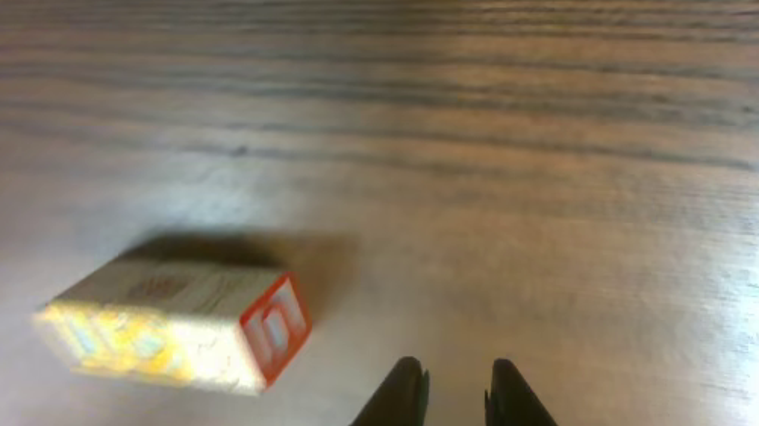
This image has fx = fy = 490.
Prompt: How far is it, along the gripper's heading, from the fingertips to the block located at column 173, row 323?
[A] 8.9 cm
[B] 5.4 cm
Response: B

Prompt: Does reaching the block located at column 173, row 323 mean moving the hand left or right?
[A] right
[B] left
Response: B

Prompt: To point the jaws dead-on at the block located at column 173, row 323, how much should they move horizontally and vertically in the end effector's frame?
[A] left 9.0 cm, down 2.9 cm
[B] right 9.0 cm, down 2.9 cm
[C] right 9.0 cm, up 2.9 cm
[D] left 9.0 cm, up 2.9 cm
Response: A

